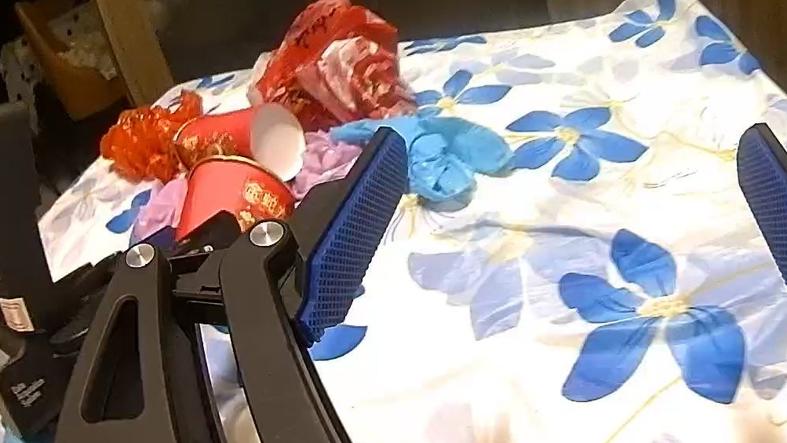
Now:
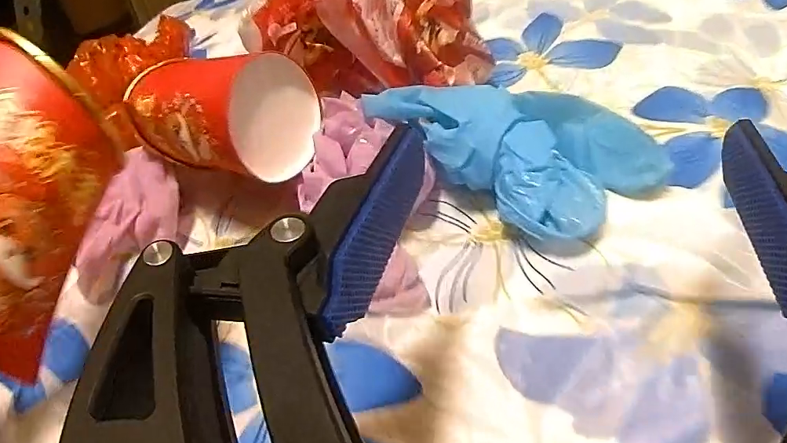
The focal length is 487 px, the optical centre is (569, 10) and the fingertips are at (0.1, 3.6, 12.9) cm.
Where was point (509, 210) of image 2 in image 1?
[415, 185]
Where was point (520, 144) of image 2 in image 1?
[422, 147]
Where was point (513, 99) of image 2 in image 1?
[420, 122]
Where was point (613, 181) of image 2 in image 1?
[481, 167]
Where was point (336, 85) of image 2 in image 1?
[313, 126]
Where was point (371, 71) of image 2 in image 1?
[336, 115]
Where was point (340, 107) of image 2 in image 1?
[317, 138]
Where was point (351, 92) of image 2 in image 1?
[323, 129]
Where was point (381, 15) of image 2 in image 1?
[340, 78]
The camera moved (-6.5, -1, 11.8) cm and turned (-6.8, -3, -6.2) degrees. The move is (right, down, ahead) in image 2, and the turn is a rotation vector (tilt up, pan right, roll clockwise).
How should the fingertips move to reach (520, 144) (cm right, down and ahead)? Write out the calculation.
Same point in image 1: (422, 147)
Lens distortion: too large to triangulate
Depth by eye ≈ 18.2 cm
Right of the camera ≈ -1.9 cm
Down from the camera ≈ 5.2 cm
Offset = (right, down, depth) - fingertips = (-1.9, 5.2, 18.2) - (0.1, 3.6, 12.9) = (-2.0, 1.6, 5.3) cm
Between the fingers? no
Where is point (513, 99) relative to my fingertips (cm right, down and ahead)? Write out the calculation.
Same point in image 1: (420, 122)
Lens distortion: too large to triangulate
Depth by eye ≈ 20.2 cm
Right of the camera = (x - centre x) × depth / focal length = (513 - 569) × 20.2 / 487 = -2.3 cm
Down from the camera = (y - centre y) × depth / focal length = (99 - 10) × 20.2 / 487 = 3.7 cm
Offset = (right, down, depth) - fingertips = (-2.3, 3.7, 20.2) - (0.1, 3.6, 12.9) = (-2.4, 0.1, 7.3) cm
Between the fingers? no
